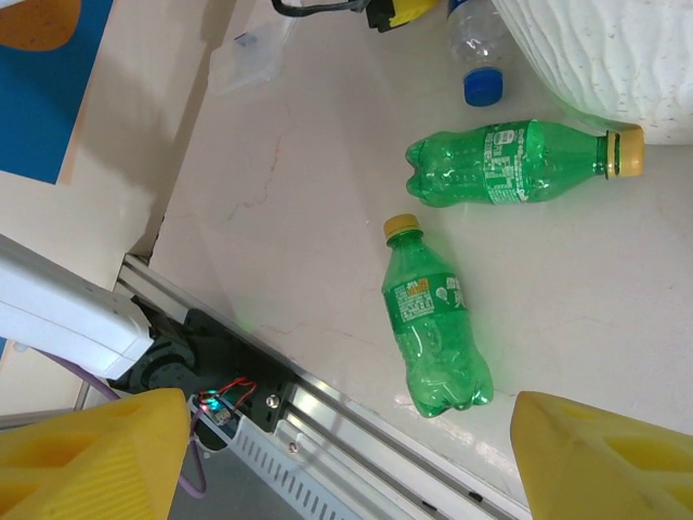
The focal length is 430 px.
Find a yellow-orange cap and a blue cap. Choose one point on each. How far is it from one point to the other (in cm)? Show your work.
Yellow-orange cap: at (403, 222), depth: about 35.4 cm
Blue cap: at (482, 81), depth: about 34.2 cm
Difference across the image: about 12.9 cm
Depth difference = 35.4 - 34.2 = 1.2 cm
Total distance = sqrt(difference across the image^2 + depth difference^2) = sqrt(12.9^2 + 1.2^2) = 13.0 cm
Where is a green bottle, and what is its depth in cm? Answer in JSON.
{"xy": [448, 376], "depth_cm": 30.1}
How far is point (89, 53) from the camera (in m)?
0.57
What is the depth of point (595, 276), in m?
0.30
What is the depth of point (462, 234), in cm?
36.5
